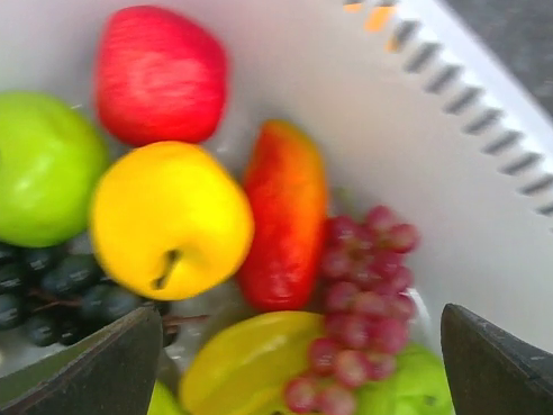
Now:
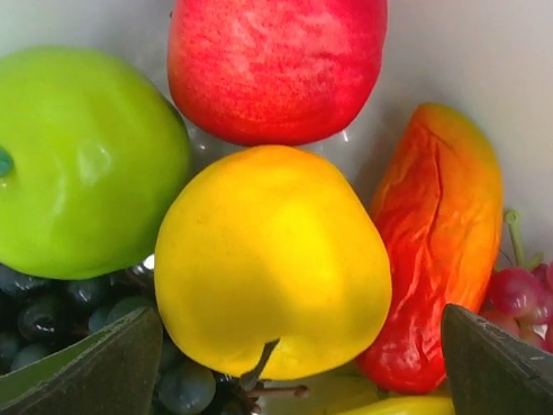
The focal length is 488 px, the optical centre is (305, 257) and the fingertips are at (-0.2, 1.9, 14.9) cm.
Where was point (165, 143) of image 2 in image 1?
[93, 145]
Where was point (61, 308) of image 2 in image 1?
[22, 271]
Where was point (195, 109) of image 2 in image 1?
[111, 122]
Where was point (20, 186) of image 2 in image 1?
[1, 165]
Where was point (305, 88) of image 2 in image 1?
[179, 102]
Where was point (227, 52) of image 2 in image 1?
[129, 83]
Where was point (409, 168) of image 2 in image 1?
[262, 157]
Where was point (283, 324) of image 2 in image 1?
[178, 241]
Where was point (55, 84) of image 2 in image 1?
[23, 107]
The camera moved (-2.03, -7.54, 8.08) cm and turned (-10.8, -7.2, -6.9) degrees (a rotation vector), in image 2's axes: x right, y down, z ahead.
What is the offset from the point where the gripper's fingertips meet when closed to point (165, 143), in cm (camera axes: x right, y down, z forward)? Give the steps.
In image 1: (93, 145)
Lens distortion: small
With the camera's turn undone = (93, 145) rotated by (10.8, 7.2, 6.9) degrees = (172, 28)
Disparity in y = 28 - 143 = -115 px
Pixels from centre = 28 - 257 = -229 px
Depth = (focal length * move down - pixels from centre * move ahead) / disparity = (488 * (-7.54) - (-229) * 8.08) / (-115) = (-3679.52 - (-1850.32)) / (-115) = -1829.2 / (-115) = 15.9 cm
Right of the camera = (x - centre x) * depth / focal length = (165 - 305) * 15.9 / 488 = -4.6 cm
Down from the camera = (y - centre y) * depth / focal length = (143 - 257) * 15.9 / 488 = -3.7 cm
Offset = (right, down, depth) - fingertips = (-4.6, -3.7, 15.9) - (-0.2, 1.9, 14.9) = (-4.4, -5.6, 1.0) cm
Between the fingers? no
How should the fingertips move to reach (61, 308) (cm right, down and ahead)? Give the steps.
In image 1: (22, 271)
Lens distortion: small
With the camera's turn undone = (22, 271) rotated by (10.8, 7.2, 6.9) degrees = (100, 151)
Disparity in y = 151 - 308 = -157 px
Pixels from centre = 151 - 257 = -106 px
Depth = (focal length * move down - pixels from centre * move ahead) / disparity = (488 * (-7.54) - (-106) * 8.08) / (-157) = (-3679.52 - (-856.48)) / (-157) = -2823.04 / (-157) = 18.0 cm
Right of the camera = (x - centre x) * depth / focal length = (61 - 305) * 18.0 / 488 = -9.0 cm
Down from the camera = (y - centre y) * depth / focal length = (308 - 257) * 18.0 / 488 = 1.9 cm
Offset = (right, down, depth) - fingertips = (-9.0, 1.9, 18.0) - (-0.2, 1.9, 14.9) = (-8.8, 0.0, 3.1) cm
Between the fingers? no
